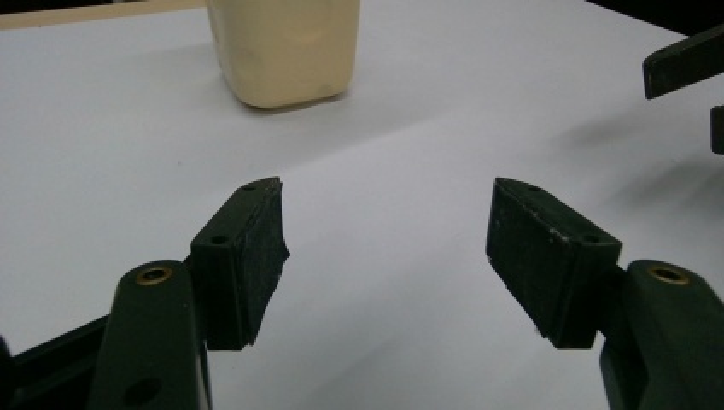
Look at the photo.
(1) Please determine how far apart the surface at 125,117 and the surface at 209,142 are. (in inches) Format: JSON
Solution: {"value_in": 2.4}
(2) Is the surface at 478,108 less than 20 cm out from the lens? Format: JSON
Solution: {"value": false}
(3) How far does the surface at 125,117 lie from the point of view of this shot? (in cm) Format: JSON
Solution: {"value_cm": 23.0}
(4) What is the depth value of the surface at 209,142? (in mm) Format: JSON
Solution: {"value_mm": 219}
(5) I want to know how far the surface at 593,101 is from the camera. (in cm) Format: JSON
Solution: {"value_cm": 29.6}
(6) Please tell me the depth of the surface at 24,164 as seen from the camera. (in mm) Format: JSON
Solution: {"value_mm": 194}
